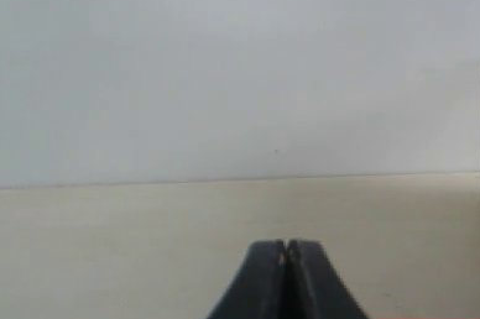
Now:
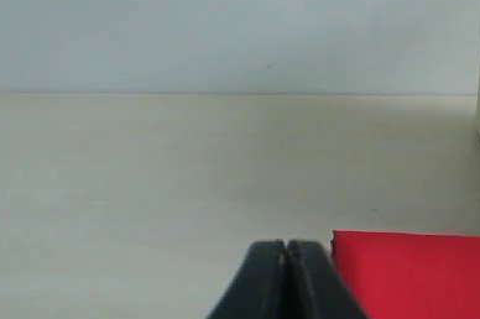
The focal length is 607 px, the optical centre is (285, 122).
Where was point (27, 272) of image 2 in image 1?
out of view
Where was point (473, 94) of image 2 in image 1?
[479, 171]
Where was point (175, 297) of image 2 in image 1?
out of view
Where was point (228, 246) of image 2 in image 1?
out of view
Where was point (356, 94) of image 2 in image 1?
[365, 175]
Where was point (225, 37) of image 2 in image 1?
[234, 125]
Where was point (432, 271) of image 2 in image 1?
out of view
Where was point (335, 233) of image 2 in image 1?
out of view
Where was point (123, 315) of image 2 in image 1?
out of view
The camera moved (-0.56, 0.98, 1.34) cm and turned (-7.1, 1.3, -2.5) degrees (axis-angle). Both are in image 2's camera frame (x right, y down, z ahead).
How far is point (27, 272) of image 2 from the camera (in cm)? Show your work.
Match in image 1: out of view, so can't triangulate
Depth by eye ≈ 42.9 cm
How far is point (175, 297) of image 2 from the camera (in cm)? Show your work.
Match in image 1: out of view, so can't triangulate
Depth by eye ≈ 40.7 cm
